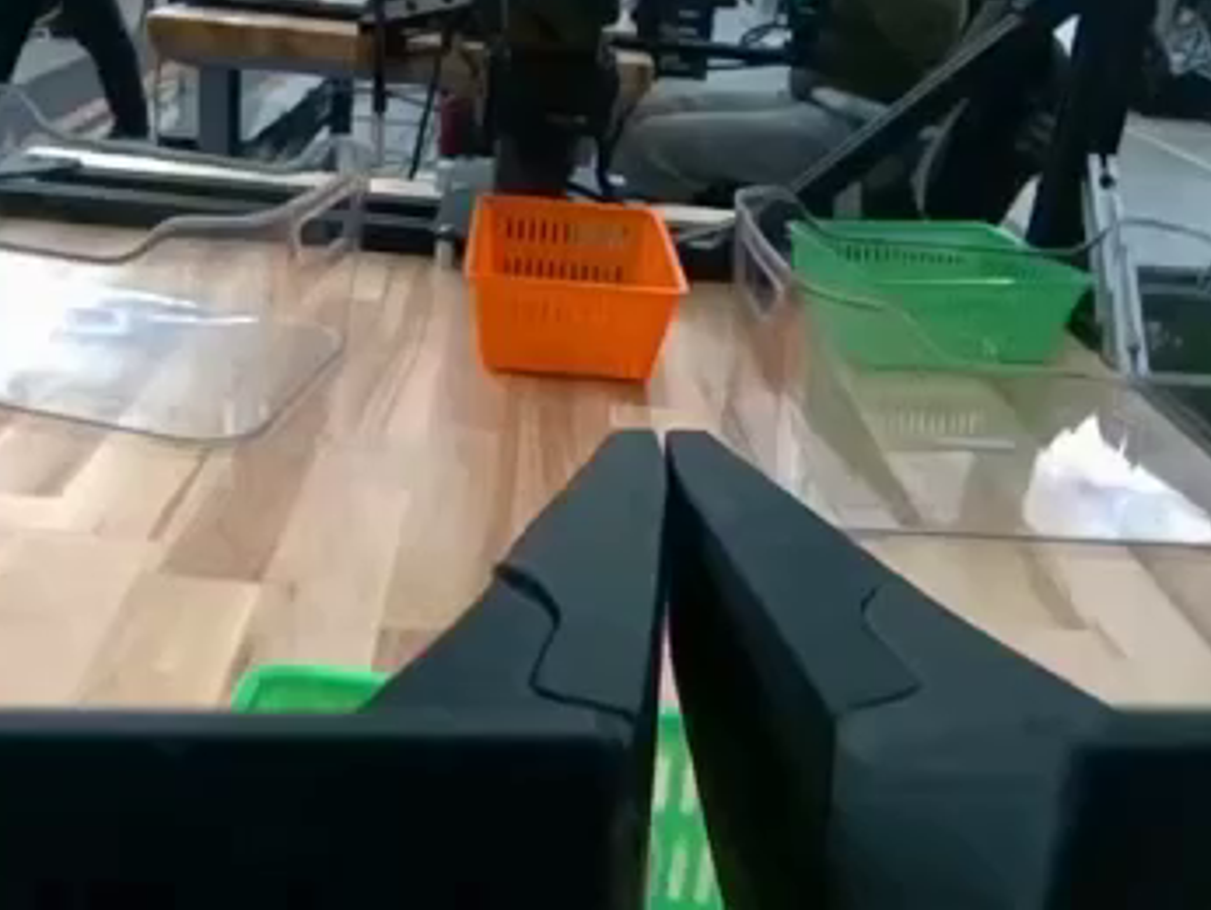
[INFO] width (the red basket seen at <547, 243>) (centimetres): 11
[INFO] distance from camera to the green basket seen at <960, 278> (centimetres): 71
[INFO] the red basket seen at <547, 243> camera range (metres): 0.67
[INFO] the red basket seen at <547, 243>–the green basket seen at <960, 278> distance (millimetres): 262
